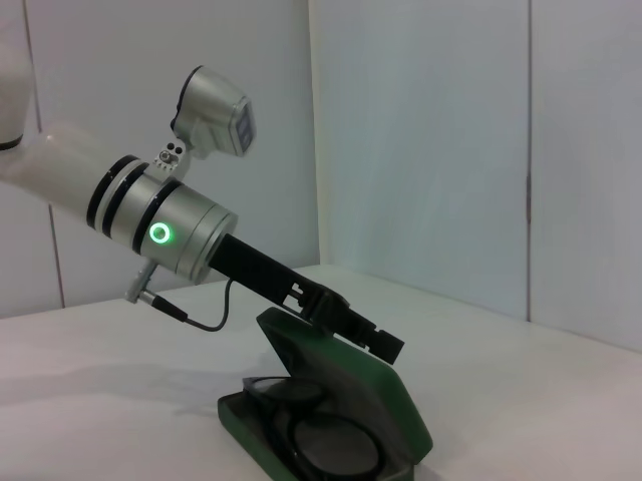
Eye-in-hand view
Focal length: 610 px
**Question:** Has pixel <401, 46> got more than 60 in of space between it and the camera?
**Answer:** No

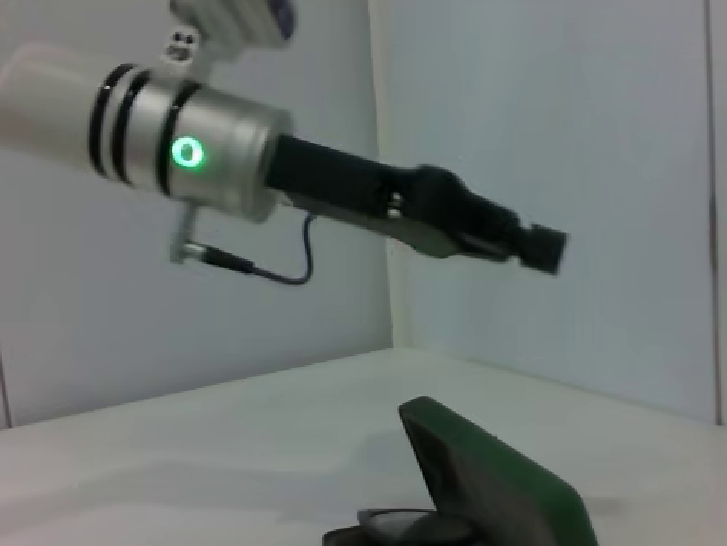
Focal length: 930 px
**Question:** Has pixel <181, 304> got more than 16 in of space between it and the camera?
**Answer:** Yes

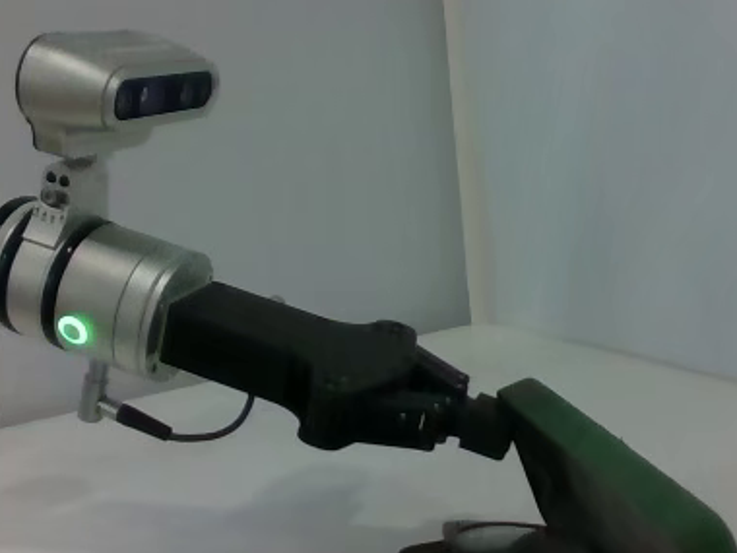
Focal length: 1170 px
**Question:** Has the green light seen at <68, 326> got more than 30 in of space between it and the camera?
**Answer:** No

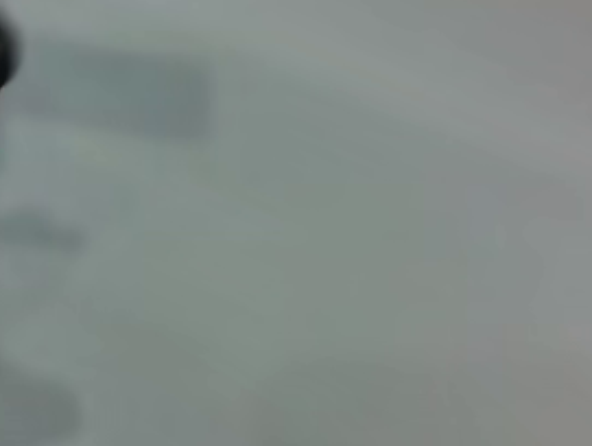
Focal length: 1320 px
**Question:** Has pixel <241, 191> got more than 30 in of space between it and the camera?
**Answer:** No

